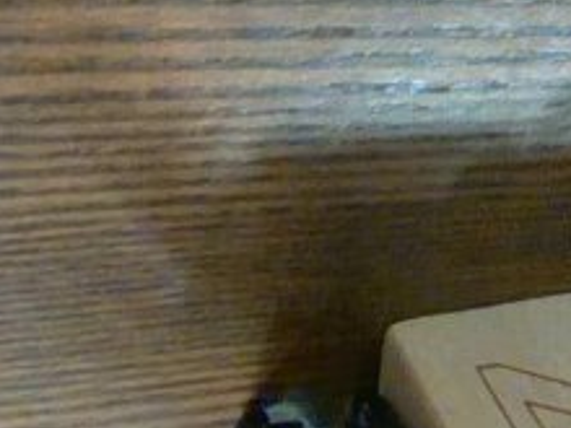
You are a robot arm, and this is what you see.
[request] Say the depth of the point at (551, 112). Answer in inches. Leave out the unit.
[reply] 3.3
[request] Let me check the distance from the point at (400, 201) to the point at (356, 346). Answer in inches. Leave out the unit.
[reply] 0.7
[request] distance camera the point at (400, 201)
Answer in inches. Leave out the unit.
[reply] 3.4
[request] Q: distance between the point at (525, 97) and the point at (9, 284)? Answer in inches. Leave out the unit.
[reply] 2.1
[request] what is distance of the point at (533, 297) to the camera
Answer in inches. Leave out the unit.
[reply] 3.8
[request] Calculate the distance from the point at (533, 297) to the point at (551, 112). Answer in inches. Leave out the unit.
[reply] 0.9
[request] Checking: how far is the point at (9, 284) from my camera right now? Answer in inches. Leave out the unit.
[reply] 3.1
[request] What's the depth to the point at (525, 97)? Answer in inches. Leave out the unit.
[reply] 3.2
